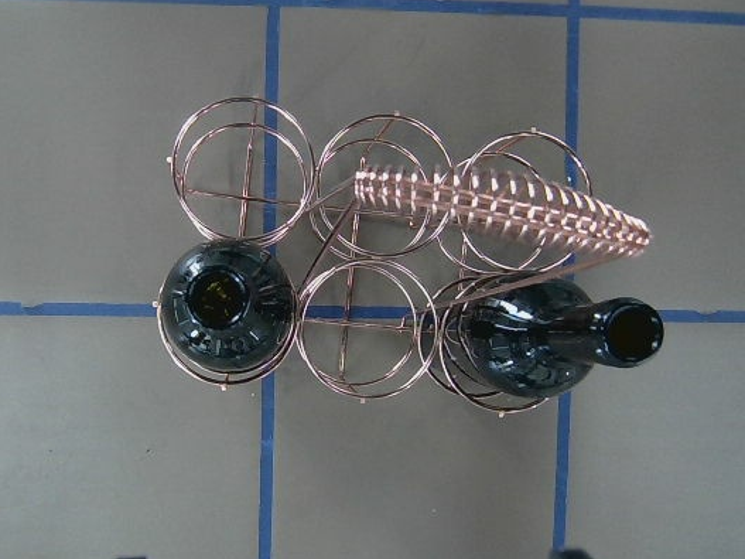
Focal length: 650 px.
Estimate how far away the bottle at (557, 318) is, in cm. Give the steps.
Actual size ≈ 5.6 cm
Opposite edges: (548, 281), (575, 384)
Apparent size = √((575 - 548)² + (384 - 281)²) = 106 px
Distance from the camera = focal length · actual size / apparent size = 650 · 5.6 / 106 = 34.3 cm
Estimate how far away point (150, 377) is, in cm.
50.9
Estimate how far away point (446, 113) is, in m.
0.51
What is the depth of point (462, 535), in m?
0.53
